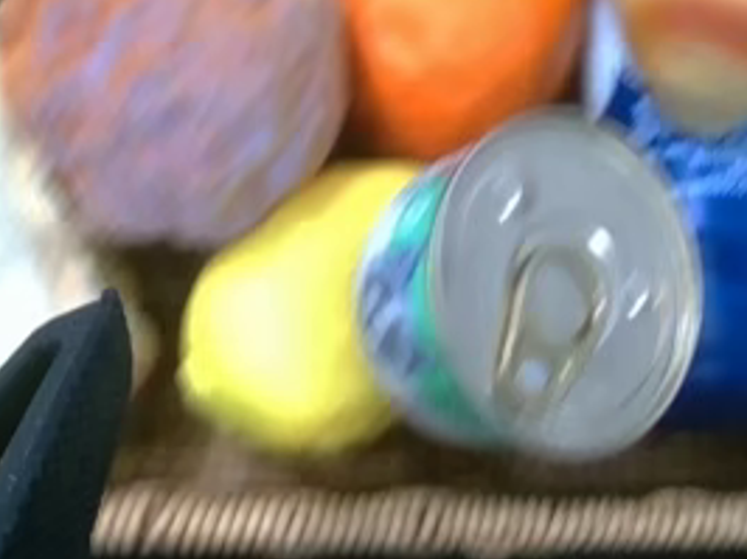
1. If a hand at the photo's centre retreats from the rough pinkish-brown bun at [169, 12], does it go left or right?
Right.
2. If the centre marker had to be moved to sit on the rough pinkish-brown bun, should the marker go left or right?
Left.
